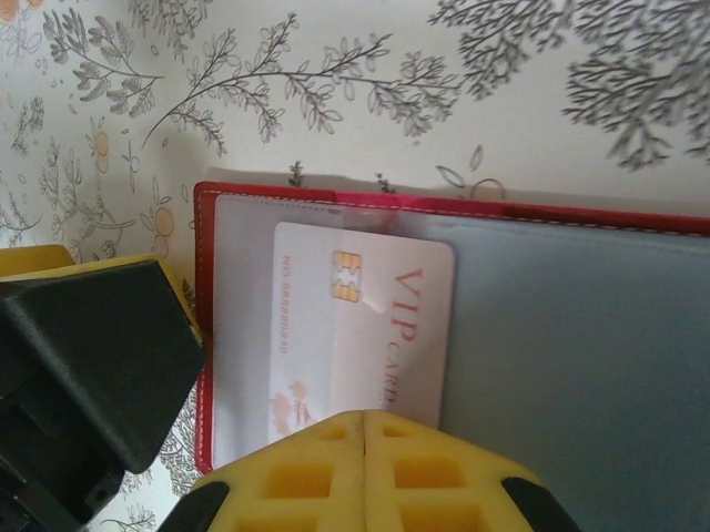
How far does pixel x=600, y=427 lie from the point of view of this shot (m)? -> about 0.081 metres
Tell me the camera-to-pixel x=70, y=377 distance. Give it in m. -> about 0.102 metres
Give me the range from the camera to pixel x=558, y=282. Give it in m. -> about 0.083 metres
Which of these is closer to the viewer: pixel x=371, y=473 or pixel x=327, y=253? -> pixel x=371, y=473
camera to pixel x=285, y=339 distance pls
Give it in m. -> about 0.128 metres
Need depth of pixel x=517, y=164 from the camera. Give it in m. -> about 0.087 metres
